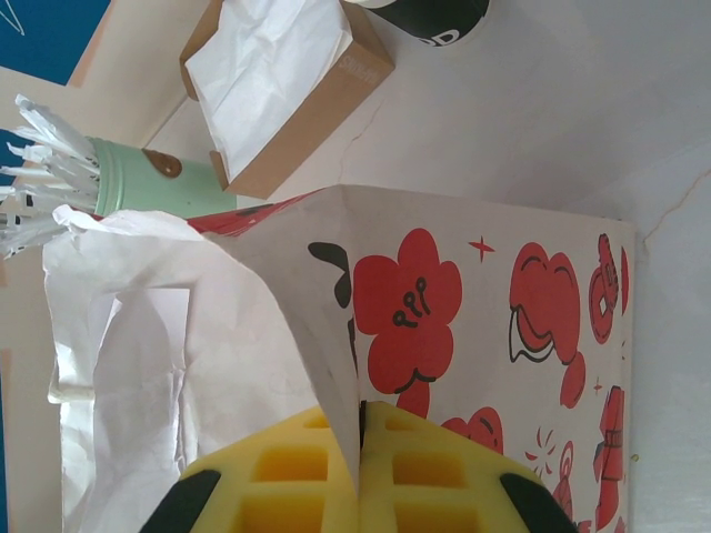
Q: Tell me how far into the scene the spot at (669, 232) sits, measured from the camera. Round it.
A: 10 inches
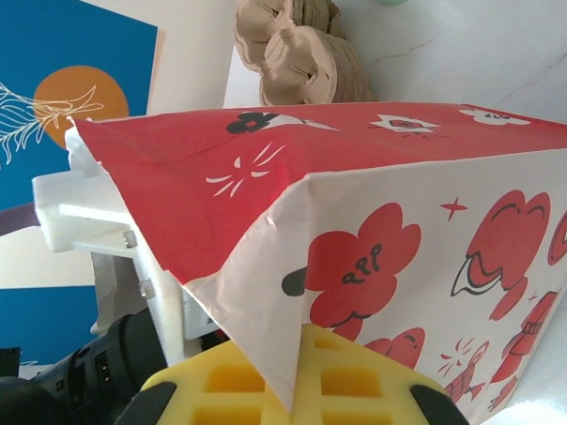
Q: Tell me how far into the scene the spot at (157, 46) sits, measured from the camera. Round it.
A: 29 inches
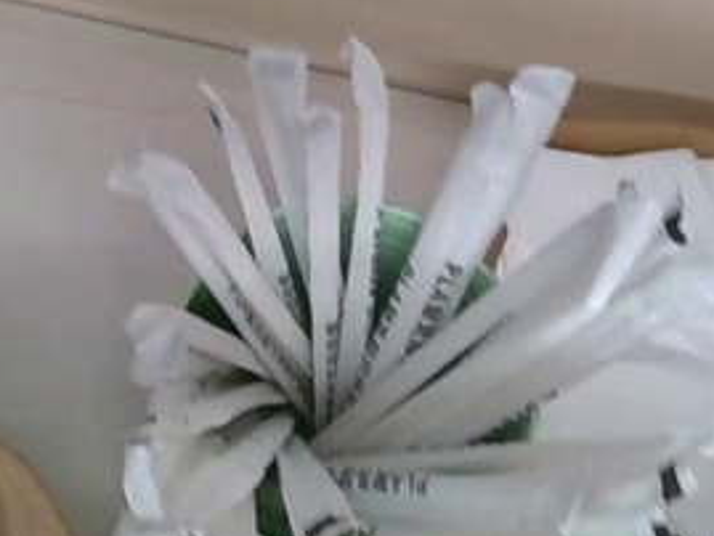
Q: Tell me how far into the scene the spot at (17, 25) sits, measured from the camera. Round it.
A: 18 inches
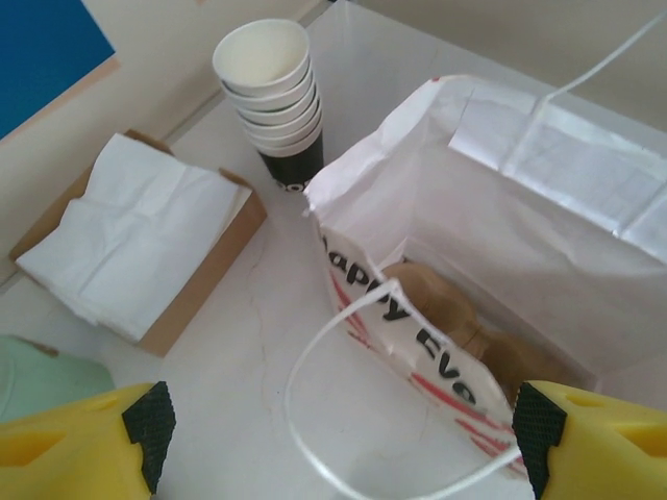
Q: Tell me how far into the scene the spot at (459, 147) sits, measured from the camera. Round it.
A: 10 inches
